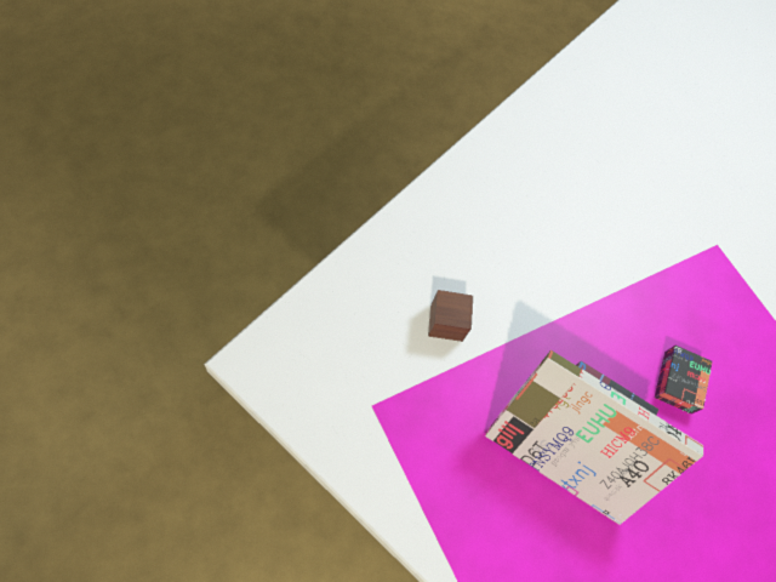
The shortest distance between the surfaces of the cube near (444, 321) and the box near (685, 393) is 8.2 inches.
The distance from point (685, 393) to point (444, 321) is 10.1 inches.
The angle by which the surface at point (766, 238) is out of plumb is 90°.
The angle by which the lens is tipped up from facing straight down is 26°.
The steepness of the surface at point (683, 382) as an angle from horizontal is 0°.
